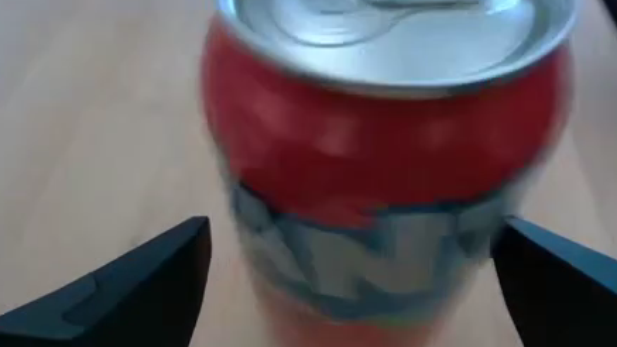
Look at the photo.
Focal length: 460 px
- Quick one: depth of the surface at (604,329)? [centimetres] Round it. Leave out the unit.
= 7
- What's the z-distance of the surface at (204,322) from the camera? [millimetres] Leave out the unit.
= 164
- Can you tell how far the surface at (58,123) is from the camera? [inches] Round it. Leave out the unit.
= 9
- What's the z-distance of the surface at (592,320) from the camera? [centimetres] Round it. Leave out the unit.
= 7
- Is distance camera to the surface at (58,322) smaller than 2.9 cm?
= Nope
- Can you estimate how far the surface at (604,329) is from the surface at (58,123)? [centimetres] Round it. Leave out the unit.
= 23
